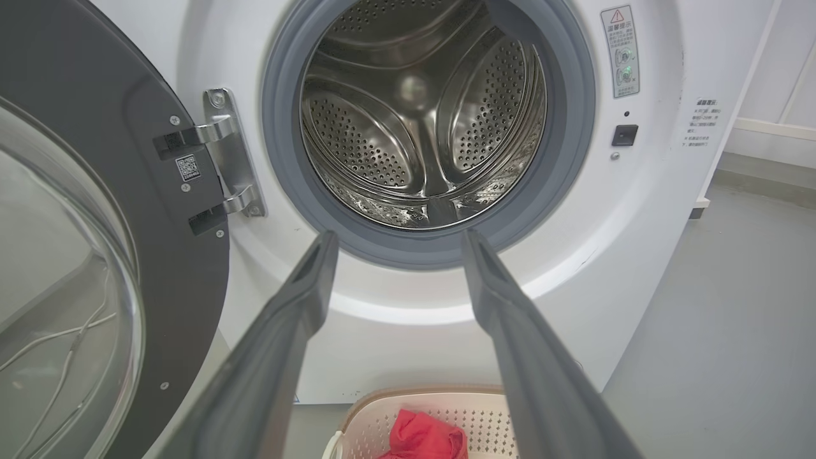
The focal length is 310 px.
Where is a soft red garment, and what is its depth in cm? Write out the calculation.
Pixel: (423, 438)
Edges: (390, 434), (465, 434)
Span in pixels = 465 - 390 = 75 px
Real span: about 10.1 cm
Distance from the camera = focal length * real span / span in pixels = 310 * 10.1 / 75 = 41.7 cm
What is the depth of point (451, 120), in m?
0.71
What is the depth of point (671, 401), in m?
0.54
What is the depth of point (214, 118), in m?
0.31
